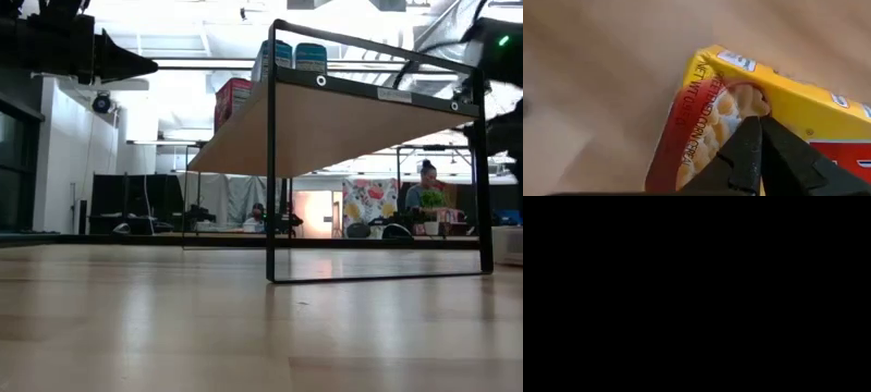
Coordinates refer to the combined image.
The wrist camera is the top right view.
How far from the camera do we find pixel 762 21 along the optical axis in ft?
0.445

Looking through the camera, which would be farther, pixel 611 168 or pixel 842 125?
pixel 611 168

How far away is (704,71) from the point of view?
0.117 metres

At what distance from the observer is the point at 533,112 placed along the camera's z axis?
0.173m

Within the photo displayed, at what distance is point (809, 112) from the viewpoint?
0.374ft

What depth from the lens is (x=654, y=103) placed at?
0.511 feet

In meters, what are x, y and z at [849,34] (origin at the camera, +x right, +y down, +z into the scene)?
(0.069, -0.029, 0.128)

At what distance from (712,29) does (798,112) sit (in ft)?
0.187

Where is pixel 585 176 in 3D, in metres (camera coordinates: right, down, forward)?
(-0.059, 0.042, 0.173)

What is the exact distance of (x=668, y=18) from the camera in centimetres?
14.6

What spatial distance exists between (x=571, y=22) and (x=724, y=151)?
0.390 feet

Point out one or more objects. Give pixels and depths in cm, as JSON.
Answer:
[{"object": "yellow cereal box", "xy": [849, 142], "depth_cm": 11.4}]

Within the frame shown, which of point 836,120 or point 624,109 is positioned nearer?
point 836,120

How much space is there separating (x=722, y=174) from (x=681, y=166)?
6.0cm

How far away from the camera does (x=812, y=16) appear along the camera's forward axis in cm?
13.0

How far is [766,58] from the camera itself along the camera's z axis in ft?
0.454

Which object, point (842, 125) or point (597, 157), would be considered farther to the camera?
point (597, 157)

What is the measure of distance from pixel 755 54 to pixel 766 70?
1.7 centimetres
